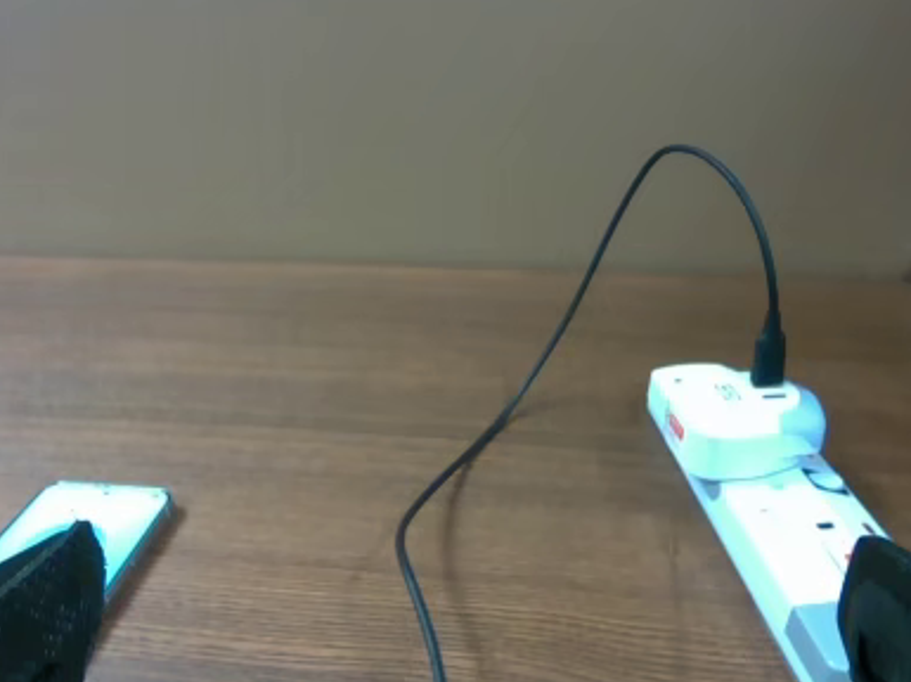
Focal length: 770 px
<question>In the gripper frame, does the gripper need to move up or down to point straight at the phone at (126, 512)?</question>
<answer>down</answer>
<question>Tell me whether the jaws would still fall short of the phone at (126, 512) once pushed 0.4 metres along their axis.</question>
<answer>No</answer>
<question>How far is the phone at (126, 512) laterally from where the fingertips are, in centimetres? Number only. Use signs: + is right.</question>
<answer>-16.5</answer>
